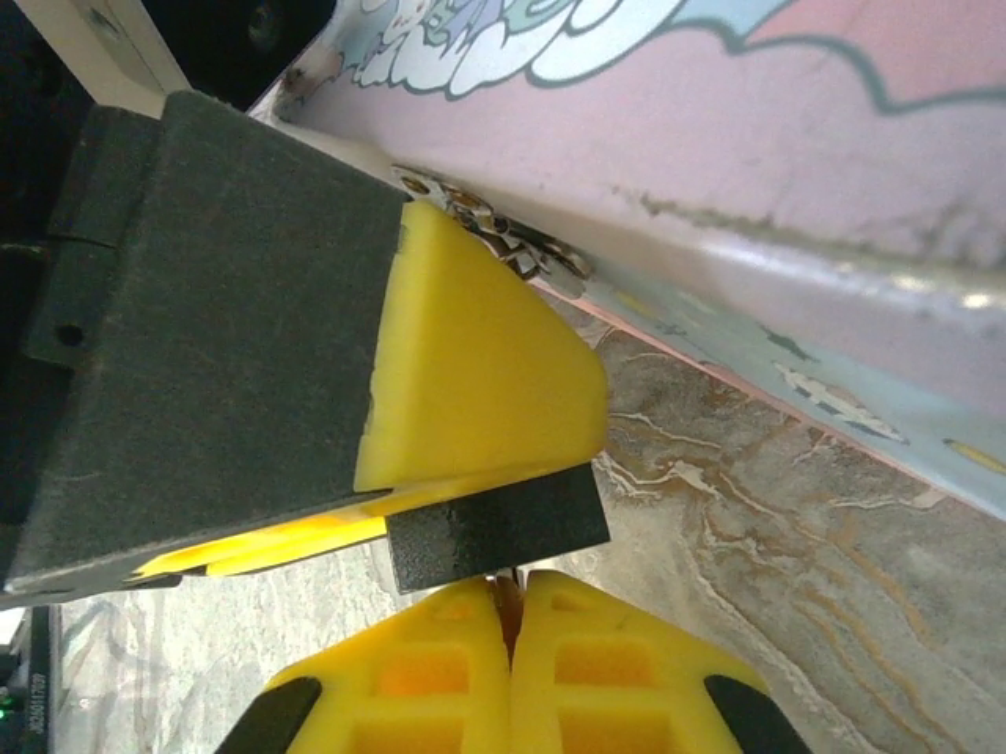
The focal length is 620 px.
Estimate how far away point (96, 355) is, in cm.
6.1
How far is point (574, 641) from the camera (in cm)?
7.1
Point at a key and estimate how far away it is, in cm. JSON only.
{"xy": [506, 600], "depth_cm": 8.2}
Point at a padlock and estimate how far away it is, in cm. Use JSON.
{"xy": [497, 541], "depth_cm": 8.3}
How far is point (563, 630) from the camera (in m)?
0.073
